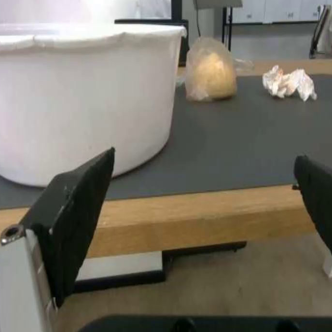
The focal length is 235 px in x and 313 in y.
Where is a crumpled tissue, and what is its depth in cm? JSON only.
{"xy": [289, 82], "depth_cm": 42.1}
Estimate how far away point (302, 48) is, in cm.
310.5
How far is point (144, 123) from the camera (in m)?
0.214
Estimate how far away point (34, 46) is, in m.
0.147
